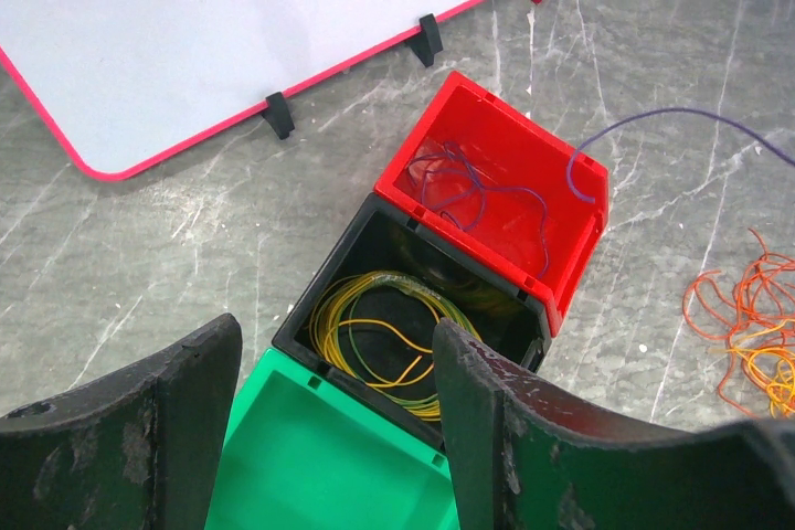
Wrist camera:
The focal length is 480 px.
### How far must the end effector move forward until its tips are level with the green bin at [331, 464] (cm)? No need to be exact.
3

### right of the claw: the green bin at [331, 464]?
no

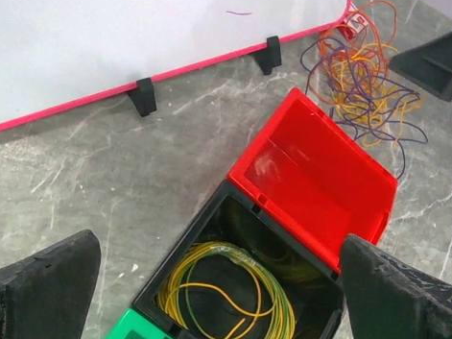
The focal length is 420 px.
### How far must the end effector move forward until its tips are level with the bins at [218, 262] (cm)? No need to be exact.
11

